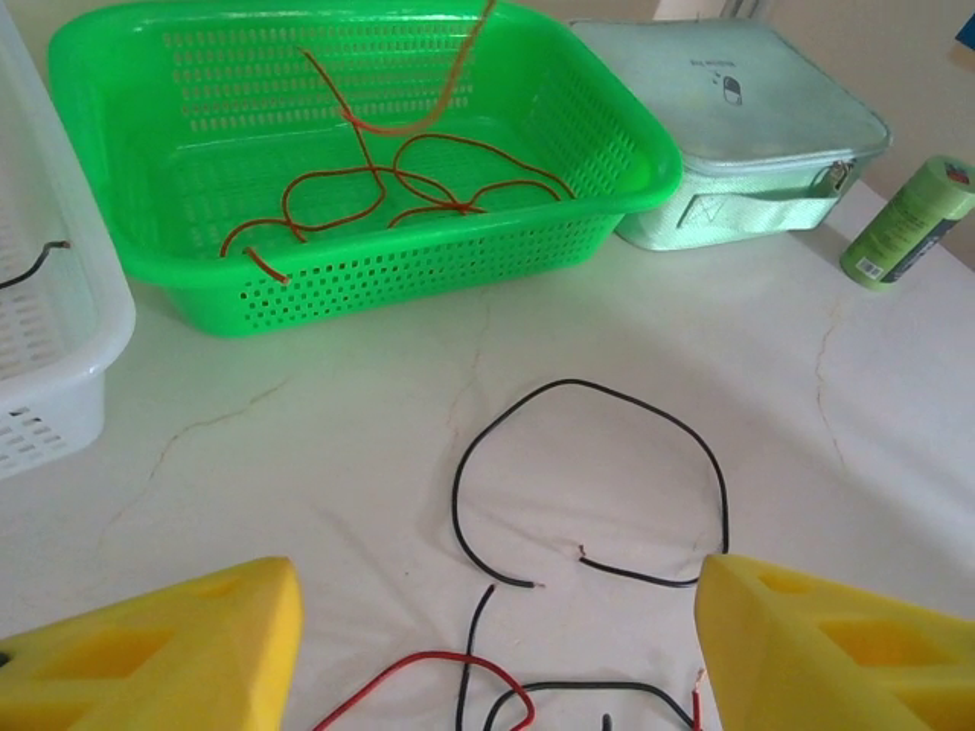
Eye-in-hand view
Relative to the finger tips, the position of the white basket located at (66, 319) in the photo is higher.
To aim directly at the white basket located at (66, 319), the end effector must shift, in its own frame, down.
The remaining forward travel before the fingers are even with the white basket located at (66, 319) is 25 cm.
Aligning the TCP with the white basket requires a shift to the left.
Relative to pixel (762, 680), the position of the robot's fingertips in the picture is higher.
